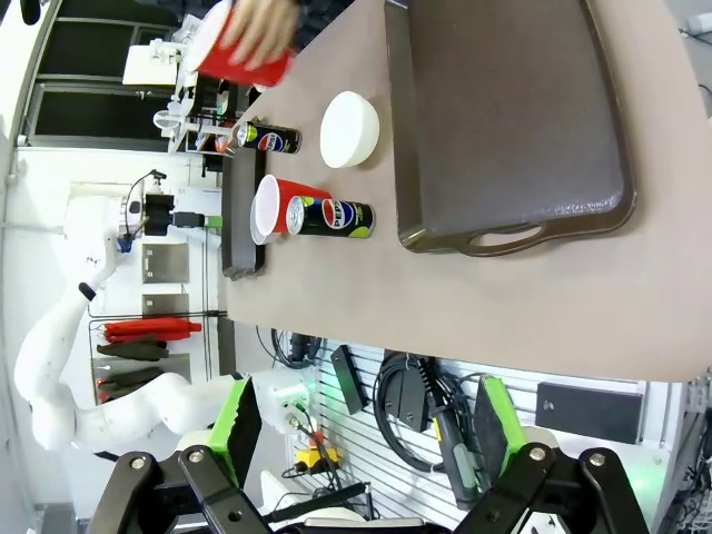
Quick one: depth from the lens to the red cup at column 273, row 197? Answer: 0.608 m
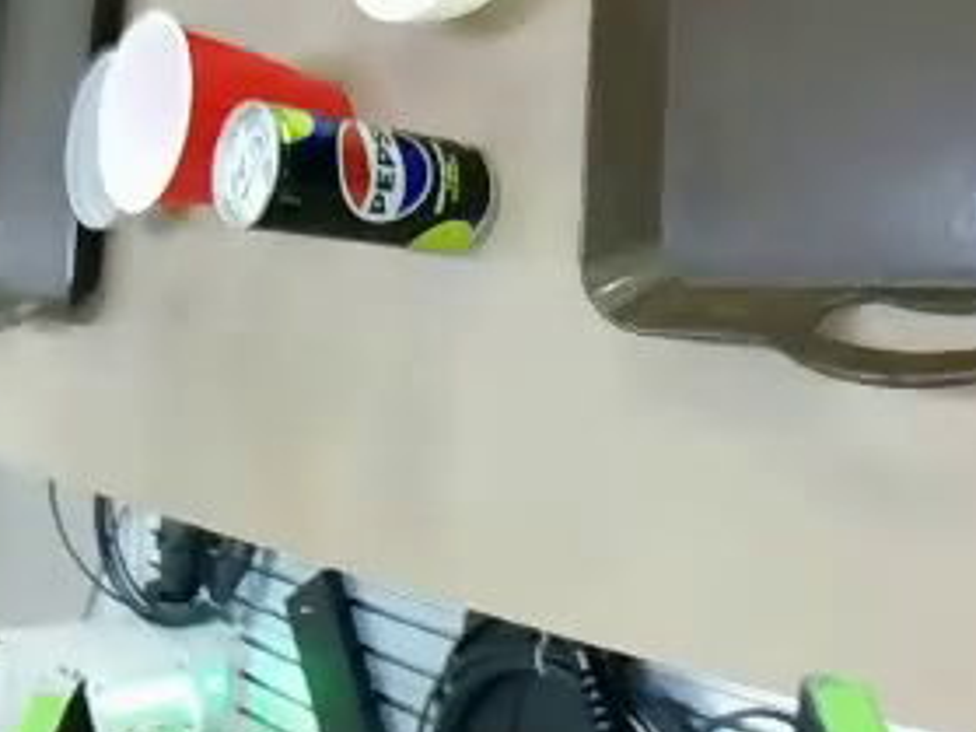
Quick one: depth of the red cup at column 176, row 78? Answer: 0.582 m
